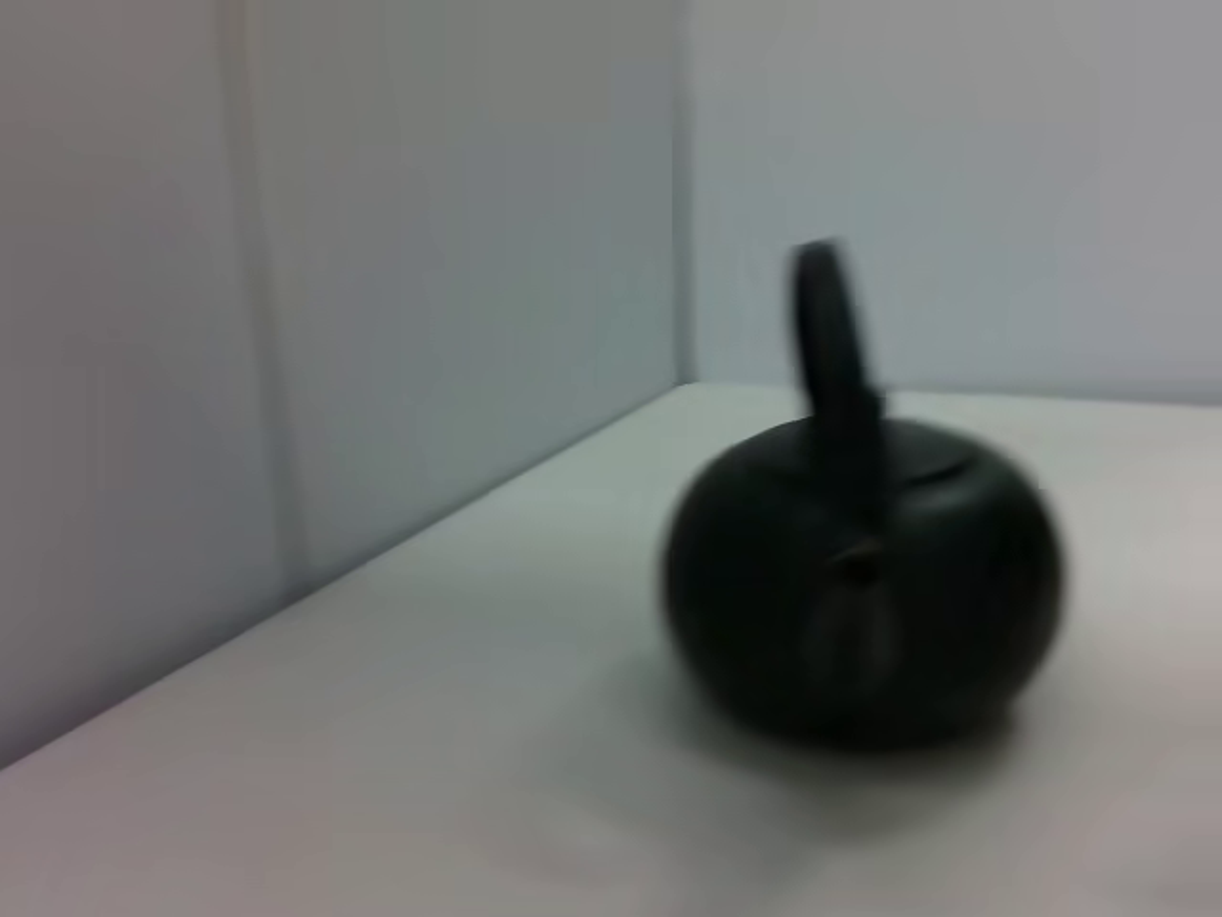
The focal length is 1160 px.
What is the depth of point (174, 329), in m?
0.455
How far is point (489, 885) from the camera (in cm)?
32.5
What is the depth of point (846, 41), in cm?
74.2
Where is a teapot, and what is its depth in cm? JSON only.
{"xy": [862, 602], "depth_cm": 30.2}
